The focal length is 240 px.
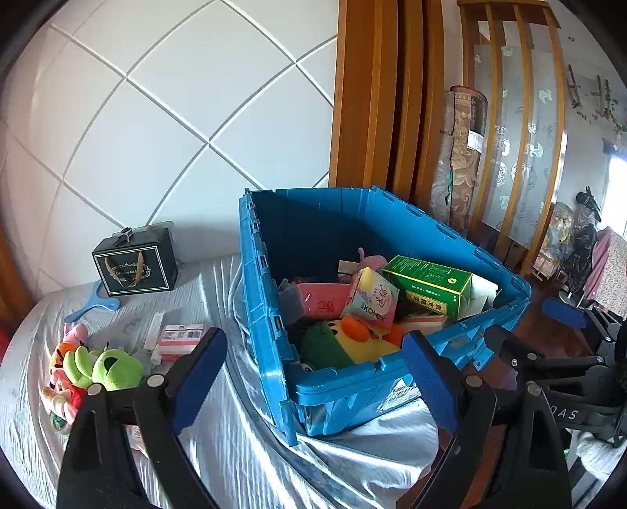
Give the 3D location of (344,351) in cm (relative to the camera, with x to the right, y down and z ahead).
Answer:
(3.9, 10.3, 27.3)

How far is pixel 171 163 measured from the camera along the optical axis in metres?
0.638

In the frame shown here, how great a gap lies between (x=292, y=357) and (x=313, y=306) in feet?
0.462

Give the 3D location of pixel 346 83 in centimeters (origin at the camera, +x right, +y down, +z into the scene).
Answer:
(11.3, -59.1, 62.1)

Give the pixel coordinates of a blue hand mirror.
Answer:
(90, 304)

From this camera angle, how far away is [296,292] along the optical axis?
0.320m

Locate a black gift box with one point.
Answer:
(135, 260)

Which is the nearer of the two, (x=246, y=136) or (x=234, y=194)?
(x=246, y=136)

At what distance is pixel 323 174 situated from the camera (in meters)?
0.887

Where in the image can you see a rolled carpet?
[463,153]

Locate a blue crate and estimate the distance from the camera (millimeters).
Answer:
(270, 313), 213 millimeters

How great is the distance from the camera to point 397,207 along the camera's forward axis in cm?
58.0

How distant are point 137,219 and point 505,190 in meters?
1.703

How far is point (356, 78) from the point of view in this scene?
61.9cm

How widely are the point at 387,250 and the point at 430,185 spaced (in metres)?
0.543

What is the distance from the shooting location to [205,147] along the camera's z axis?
664mm

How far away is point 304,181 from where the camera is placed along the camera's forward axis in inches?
34.26

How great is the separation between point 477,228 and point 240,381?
1.419 m

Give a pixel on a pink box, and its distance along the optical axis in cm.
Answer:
[180,337], 47.4 cm

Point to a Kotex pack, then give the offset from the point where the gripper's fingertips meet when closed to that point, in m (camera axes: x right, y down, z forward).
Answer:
[370, 300], offset (0.080, 0.014, 0.190)

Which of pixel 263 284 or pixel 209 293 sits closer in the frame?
pixel 263 284

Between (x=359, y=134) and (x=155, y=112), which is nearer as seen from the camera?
(x=155, y=112)

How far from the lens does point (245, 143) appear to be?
0.713m
